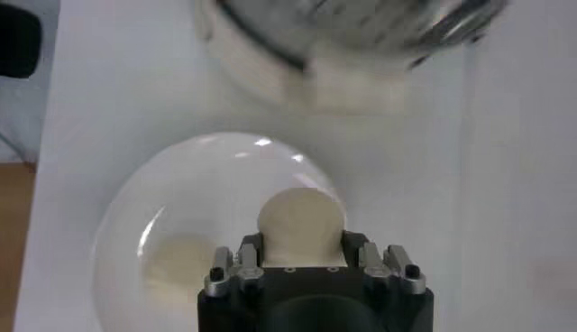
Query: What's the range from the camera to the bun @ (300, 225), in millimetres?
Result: 223 millimetres
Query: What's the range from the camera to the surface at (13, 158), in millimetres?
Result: 796 millimetres
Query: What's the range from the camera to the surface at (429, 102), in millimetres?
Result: 478 millimetres
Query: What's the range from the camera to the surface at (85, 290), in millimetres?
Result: 336 millimetres
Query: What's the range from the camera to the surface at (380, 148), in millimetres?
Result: 450 millimetres
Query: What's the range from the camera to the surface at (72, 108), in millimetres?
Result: 338 millimetres
